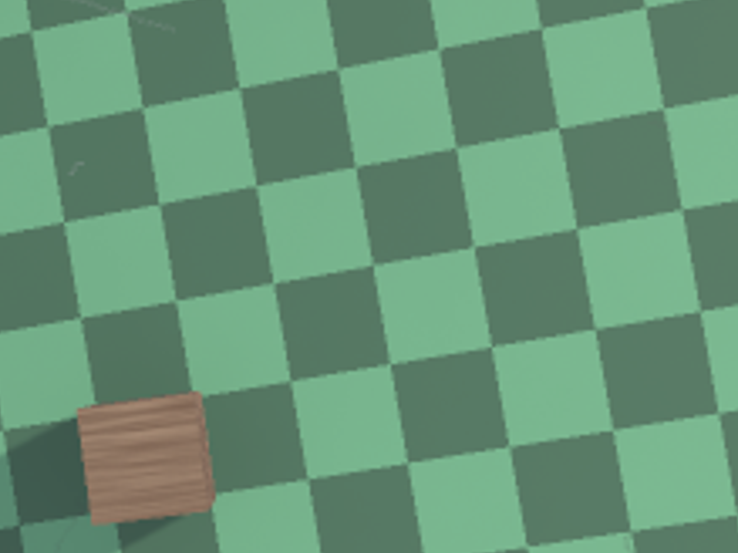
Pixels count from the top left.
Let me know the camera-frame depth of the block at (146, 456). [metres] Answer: 0.245 metres
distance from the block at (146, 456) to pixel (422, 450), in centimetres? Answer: 5.5 centimetres
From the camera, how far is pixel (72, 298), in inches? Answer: 10.5 inches
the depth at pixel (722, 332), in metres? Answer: 0.273 metres
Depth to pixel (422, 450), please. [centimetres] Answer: 26.9 centimetres
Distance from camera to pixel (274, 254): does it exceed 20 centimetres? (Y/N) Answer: Y
